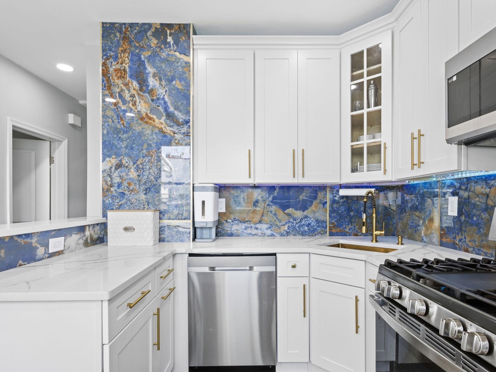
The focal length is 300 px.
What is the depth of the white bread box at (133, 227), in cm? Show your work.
Endpoints: (107, 227), (158, 227)
Real size ≈ 38.2 cm
Size in the image = 158 − 107 = 51 px
Depth = focal length × real size ÷ size in the image = 300 × 38.2 ÷ 51 = 224.7 cm
